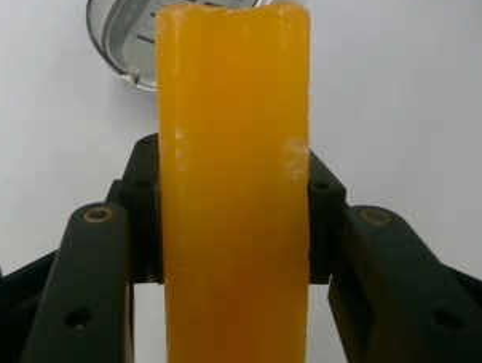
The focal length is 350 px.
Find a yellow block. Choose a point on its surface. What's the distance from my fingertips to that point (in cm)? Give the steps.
Where the fingertips would meet: pixel (210, 156), depth ≈ 10.8 cm
Yellow block: pixel (233, 55), depth ≈ 7.3 cm
Forward = object depth − fingertip depth = 7.3 − 10.8 = -3.5 cm
Right of the fingertips ≈ 0.3 cm
Down from the fingertips ≈ -2.0 cm
Distance = √(forward² + right² + down²) = √((-3.5)² + 0.3² + (-2.0)²) = 4.0 cm
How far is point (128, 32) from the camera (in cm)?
21.5
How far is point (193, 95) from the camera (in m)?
0.073
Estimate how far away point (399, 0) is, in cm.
22.2
